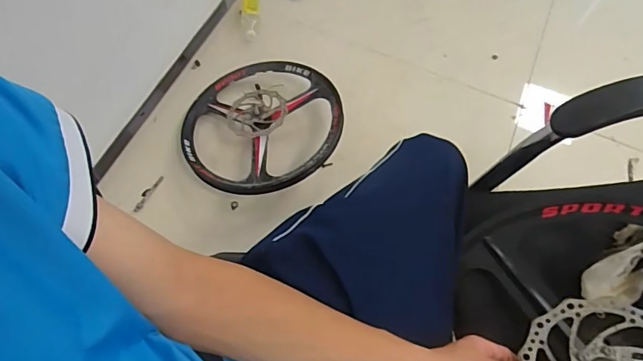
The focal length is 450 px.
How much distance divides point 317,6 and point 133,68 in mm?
637

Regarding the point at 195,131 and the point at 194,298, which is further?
the point at 195,131

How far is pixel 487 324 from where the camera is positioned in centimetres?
56.7

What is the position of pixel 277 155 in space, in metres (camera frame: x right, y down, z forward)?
(-0.123, -0.070, 1.260)

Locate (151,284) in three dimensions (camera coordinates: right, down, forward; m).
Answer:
(-0.120, 0.073, 0.311)

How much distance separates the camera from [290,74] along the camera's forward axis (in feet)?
4.104

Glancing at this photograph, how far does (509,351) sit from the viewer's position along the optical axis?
0.496 metres

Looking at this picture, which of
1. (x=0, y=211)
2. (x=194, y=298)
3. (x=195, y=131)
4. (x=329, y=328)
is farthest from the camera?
(x=195, y=131)

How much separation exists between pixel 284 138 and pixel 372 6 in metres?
0.557

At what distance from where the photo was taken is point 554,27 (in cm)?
168.5

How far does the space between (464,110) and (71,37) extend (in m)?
0.998

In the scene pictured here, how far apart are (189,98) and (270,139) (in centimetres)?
24.7

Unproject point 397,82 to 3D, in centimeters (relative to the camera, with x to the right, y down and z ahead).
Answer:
(22.4, -28.8, 136.0)

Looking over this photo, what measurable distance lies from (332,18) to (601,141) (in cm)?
85.0

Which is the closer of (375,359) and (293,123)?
(375,359)

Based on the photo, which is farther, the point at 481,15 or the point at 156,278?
the point at 481,15

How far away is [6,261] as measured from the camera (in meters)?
0.216

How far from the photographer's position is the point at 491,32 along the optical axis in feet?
4.719

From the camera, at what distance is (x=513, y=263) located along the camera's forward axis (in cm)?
57.7

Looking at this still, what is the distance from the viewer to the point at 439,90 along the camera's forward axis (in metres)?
1.344

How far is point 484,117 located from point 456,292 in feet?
2.720

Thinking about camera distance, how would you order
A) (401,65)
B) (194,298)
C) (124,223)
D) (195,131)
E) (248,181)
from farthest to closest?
(401,65) > (195,131) > (248,181) > (194,298) > (124,223)

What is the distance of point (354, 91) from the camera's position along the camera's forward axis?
1.354 metres
